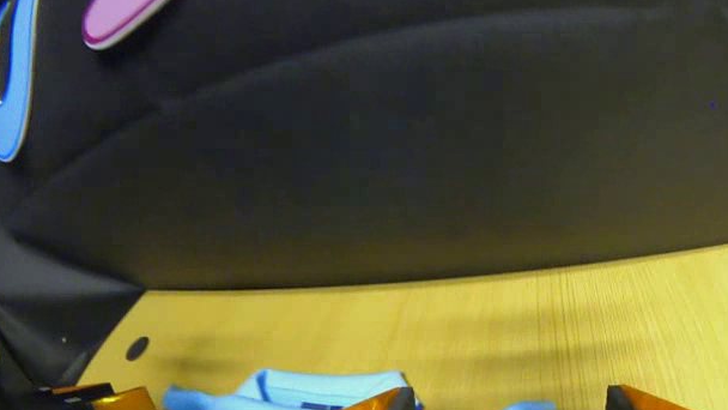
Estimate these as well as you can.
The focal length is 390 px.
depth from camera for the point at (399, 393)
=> about 0.138m
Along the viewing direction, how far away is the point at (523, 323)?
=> about 0.260m
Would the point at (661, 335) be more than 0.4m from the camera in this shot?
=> no
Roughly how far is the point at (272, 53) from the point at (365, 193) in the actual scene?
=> about 0.121m
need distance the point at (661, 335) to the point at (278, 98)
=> about 0.309m
